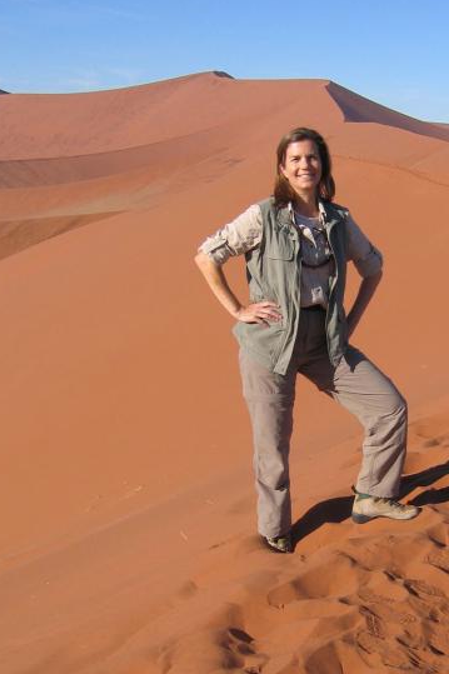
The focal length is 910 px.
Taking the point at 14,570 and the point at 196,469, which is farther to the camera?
the point at 196,469

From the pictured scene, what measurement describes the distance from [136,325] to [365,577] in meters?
6.89

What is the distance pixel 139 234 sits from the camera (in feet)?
44.7

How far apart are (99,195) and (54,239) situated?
17805mm

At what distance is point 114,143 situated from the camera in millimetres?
59116

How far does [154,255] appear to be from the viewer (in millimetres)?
12273

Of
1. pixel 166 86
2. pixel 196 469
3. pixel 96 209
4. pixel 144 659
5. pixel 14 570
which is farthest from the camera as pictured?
pixel 166 86

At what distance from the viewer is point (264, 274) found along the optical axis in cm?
347

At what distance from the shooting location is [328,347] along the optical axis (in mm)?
3527

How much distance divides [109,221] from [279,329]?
501 inches

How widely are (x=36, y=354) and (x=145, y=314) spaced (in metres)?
1.27

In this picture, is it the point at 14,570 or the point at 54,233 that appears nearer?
the point at 14,570

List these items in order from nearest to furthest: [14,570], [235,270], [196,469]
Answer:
1. [14,570]
2. [196,469]
3. [235,270]

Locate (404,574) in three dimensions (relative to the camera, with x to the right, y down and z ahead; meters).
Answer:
(0.66, 0.88, 3.31)

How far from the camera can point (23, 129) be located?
209ft

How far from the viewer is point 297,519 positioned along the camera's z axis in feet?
13.6

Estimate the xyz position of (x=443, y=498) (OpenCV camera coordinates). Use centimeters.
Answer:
(98, 72, 402)

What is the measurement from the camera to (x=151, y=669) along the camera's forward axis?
2903mm

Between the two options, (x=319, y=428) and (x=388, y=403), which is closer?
(x=388, y=403)

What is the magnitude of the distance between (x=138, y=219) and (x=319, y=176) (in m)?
11.6

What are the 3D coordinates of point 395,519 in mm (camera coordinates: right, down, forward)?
(723, 770, 3796)

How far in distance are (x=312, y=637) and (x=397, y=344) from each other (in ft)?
20.2

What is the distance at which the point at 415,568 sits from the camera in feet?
11.0
